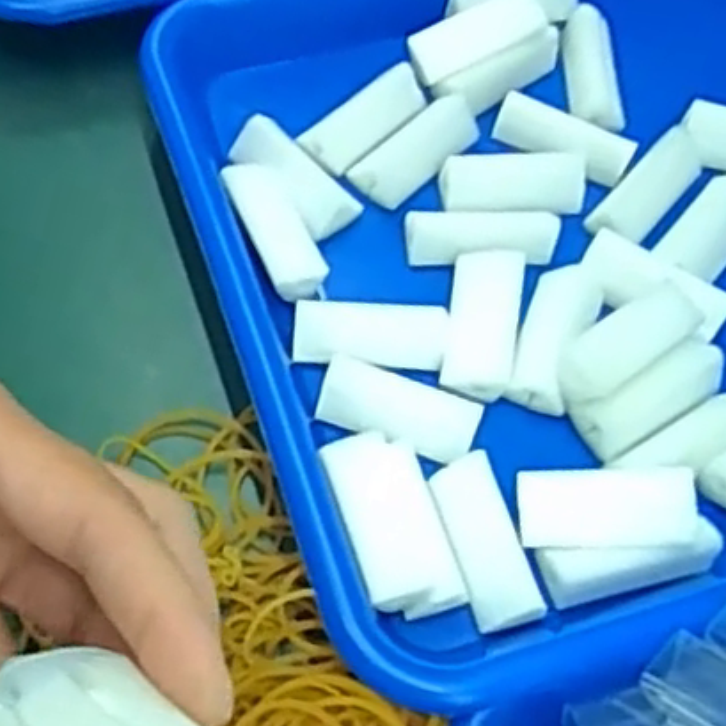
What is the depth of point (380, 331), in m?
0.328
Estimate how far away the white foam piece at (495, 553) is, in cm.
29.9
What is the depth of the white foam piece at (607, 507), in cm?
29.6
